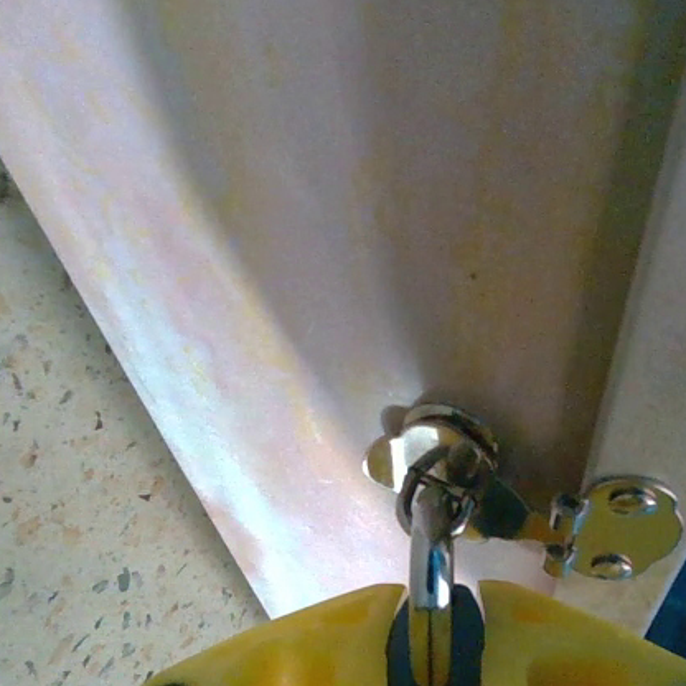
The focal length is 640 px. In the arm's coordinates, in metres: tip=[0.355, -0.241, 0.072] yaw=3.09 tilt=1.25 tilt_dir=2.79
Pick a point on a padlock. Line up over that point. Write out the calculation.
Padlock: at (431, 671)
Going straight down, the gripper lands at: (100, 501)
Offset right in the picture: about -0.016 m (measured parallel to the ground, though from here the point appears right of the landing spot)
Offset up in the picture: about 0.021 m (measured parallel to the ground, though from here the point appears below the landing spot)
Picture right, in the arm's axes = (cos(yaw), sin(yaw)) = (cos(3.09), sin(3.09)) = (-0.999, 0.052)
Picture up, in the arm's axes = (-sin(yaw), cos(yaw)) = (-0.052, -0.999)
Move = offset right * picture right + offset up * picture up = -0.016 * (-0.999, 0.052) + 0.021 * (-0.052, -0.999) = (0.015, -0.022) m
Target = tip + move = (0.355, -0.241) + (0.015, -0.022) = (0.370, -0.263) m
Distance to move = sqrt(0.015^2 + (-0.022)^2) = 0.027 m
Lined up to begin with (within 0.02 m)? 0.027 >= 0.02, so no
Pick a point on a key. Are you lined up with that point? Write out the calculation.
Key: at (437, 452)
Going straight down, the gripper lands at: (100, 501)
Offset right in the picture: about 0.005 m
Offset up in the picture: about 0.029 m
Picture right, in the arm's axes = (cos(yaw), sin(yaw)) = (cos(3.09), sin(3.09)) = (-0.999, 0.052)
Picture up, in the arm's axes = (-sin(yaw), cos(yaw)) = (-0.052, -0.999)
Move = offset right * picture right + offset up * picture up = 0.005 * (-0.999, 0.052) + 0.029 * (-0.052, -0.999) = (-0.007, -0.029) m
Target = tip + move = (0.355, -0.241) + (-0.007, -0.029) = (0.348, -0.270) m
Distance to move = sqrt((-0.007)^2 + (-0.029)^2) = 0.030 m
Lined up (within 0.02 m)? 0.030 >= 0.02, so no
